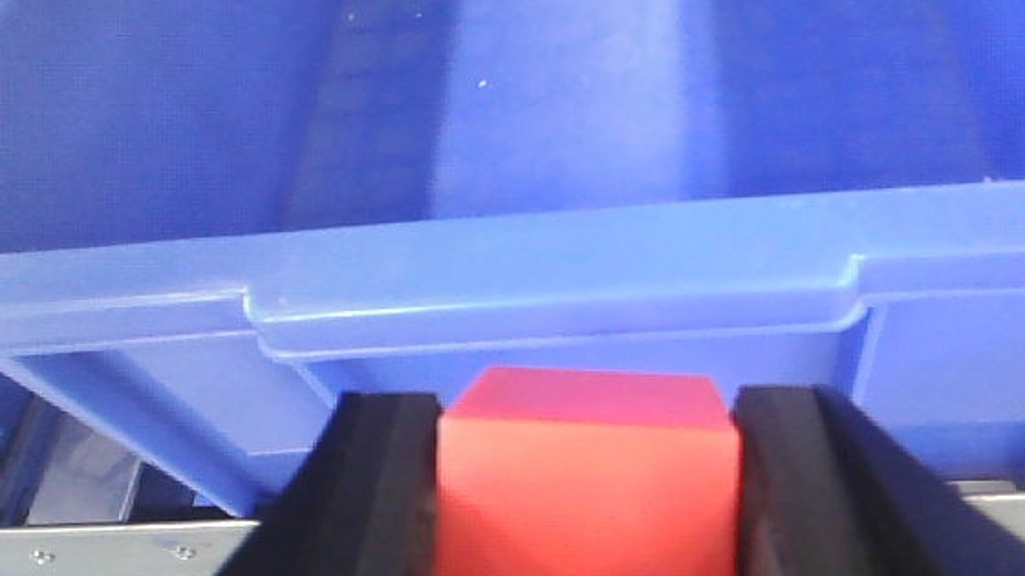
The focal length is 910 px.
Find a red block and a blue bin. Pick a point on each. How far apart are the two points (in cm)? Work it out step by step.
Red block: at (582, 556), depth ≈ 9.5 cm
Blue bin: at (396, 94), depth ≈ 45.6 cm
Gap in the image plane ≈ 13.3 cm
Depth gap = 45.6 - 9.5 = 36.1 cm
Straight-line distance = √(gap in the image plane² + depth gap²) = √(13.3² + 36.1²) = 38.5 cm
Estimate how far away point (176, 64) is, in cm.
33.9
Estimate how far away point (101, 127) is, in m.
0.29
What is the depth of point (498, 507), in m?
0.09
